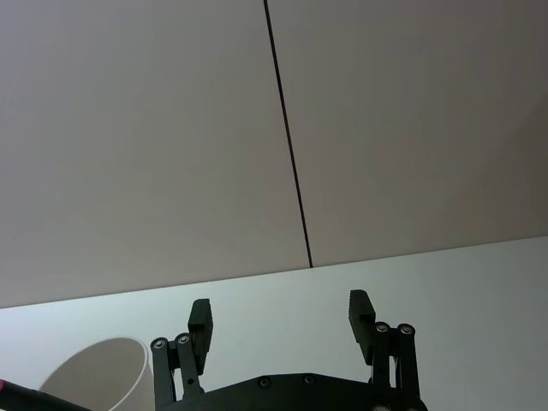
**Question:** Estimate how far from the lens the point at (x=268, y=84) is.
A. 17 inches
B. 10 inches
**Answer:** A

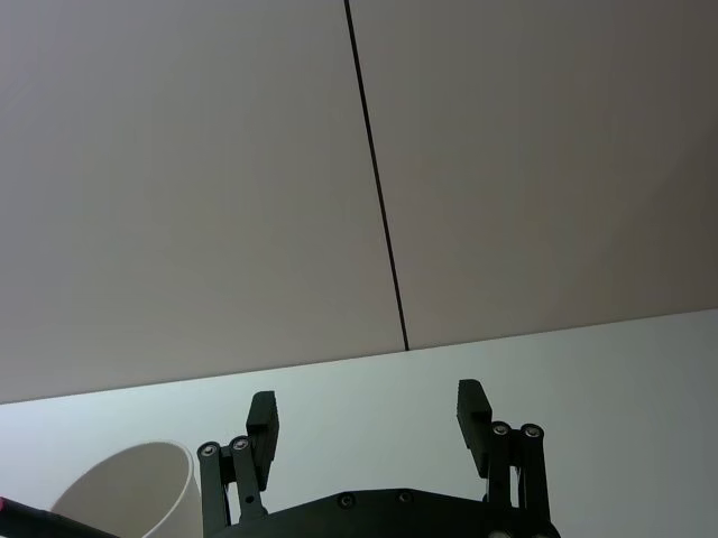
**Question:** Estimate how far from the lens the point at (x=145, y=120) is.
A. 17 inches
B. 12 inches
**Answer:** A

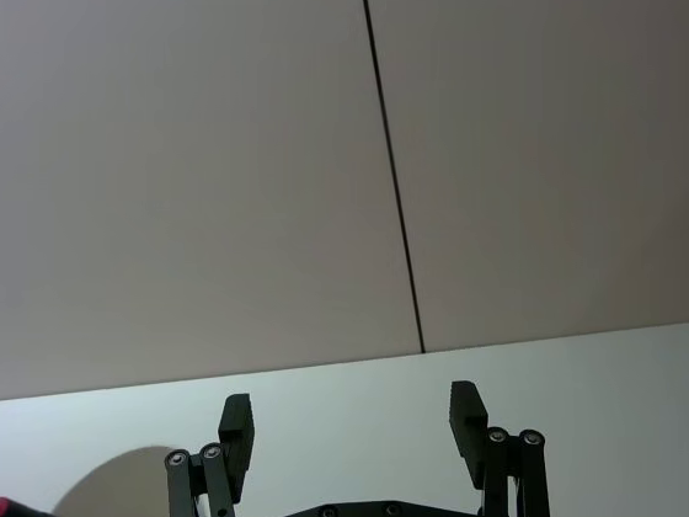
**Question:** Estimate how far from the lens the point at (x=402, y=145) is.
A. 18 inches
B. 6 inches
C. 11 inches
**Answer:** A

